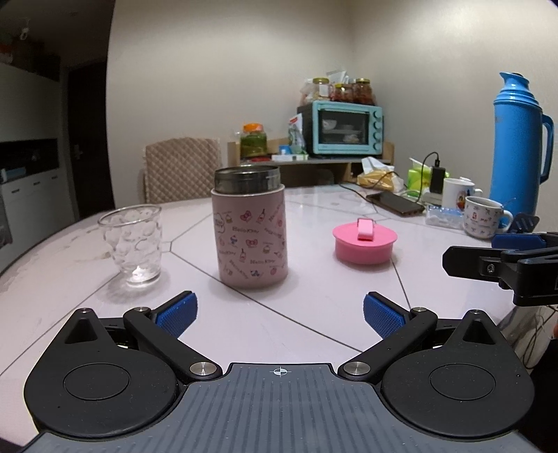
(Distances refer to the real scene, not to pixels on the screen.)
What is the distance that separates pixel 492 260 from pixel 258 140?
129.4 cm

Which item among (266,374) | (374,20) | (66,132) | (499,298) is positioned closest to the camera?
(266,374)

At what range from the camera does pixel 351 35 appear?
4.436 ft

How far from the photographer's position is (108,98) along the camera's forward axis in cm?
109.1

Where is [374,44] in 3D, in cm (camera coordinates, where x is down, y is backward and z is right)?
(-111.7, -120.0, 55.4)

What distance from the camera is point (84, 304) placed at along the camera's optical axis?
238mm

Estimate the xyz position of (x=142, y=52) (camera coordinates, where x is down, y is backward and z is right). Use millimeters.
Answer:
(-1009, -1061, -780)

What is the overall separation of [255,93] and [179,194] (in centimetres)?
70.3

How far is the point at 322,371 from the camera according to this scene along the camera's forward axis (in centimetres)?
6.2

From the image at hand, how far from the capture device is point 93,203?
7.769 ft

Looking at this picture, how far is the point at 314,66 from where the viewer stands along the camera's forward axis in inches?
53.87

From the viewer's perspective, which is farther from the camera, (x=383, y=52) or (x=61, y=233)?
(x=383, y=52)

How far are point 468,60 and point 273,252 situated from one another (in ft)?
3.77

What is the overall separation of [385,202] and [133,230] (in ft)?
1.69

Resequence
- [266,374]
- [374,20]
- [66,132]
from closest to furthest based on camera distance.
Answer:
[266,374], [374,20], [66,132]

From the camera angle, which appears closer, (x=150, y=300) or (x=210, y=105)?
(x=150, y=300)

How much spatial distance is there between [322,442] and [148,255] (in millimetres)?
287

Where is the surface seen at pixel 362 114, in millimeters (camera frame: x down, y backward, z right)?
(-630, -1261, 432)

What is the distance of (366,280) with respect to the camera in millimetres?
291

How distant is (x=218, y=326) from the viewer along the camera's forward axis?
223 millimetres

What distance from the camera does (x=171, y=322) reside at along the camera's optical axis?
10.7 centimetres

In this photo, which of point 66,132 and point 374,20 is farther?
point 66,132

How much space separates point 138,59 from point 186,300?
5.143 ft
